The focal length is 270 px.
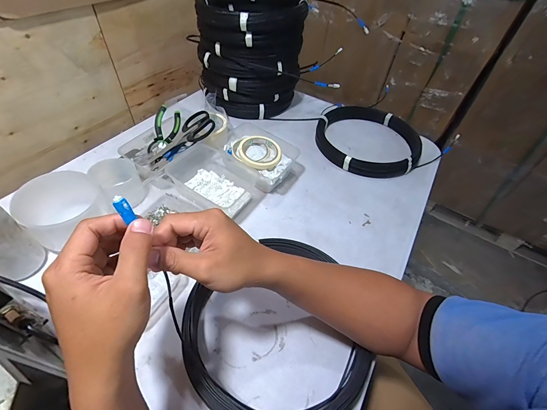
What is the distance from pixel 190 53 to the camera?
0.933m

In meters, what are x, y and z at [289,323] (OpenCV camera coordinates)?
(0.027, 0.191, 0.436)

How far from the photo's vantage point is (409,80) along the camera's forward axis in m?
1.205

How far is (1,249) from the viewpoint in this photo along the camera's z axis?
39.2cm

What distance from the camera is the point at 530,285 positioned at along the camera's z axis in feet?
4.036

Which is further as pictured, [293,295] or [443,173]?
[443,173]

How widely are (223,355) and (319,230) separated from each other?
0.945 feet

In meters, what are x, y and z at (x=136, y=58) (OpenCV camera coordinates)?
(-0.393, -0.421, 0.778)

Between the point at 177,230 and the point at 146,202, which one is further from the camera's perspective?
the point at 146,202

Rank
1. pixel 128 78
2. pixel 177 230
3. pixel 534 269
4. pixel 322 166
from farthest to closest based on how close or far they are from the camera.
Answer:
pixel 534 269, pixel 128 78, pixel 322 166, pixel 177 230

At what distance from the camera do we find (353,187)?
64.3cm

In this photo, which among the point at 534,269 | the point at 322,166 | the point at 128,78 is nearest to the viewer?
the point at 322,166

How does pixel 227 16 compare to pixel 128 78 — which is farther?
pixel 128 78

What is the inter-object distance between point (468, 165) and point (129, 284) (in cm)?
145.6

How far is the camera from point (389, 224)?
580mm

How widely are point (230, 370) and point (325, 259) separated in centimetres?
22.4

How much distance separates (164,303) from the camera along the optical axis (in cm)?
44.5

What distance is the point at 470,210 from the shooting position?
136.3cm

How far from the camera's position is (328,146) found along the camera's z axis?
0.692 metres

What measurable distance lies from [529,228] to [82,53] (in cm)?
182.7

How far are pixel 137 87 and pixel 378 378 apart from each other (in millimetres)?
971

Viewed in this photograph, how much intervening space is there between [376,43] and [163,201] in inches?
45.55

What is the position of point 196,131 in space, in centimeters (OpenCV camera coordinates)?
(-17.3, -16.5, 60.7)
